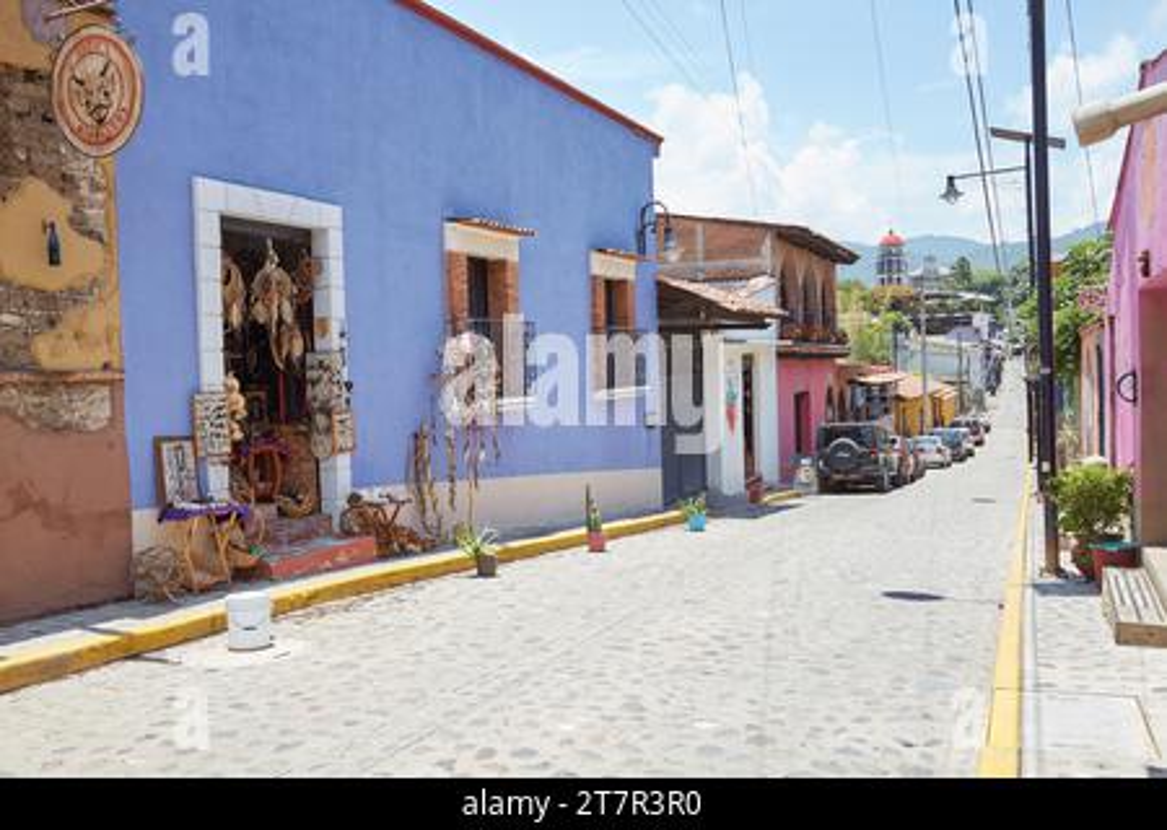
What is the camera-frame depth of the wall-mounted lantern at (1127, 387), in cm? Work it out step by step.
Opposite edges: (1130, 369), (1131, 405)
True size parallel to the image plane ≈ 34.9 cm
Apparent size = √((1131 − 1130)² + (405 − 369)²) = 36 px
Focal length ≈ 1110 px
Distance = focal length × true size ÷ apparent size = 1110 × 34.9 ÷ 36 = 1076.1 cm
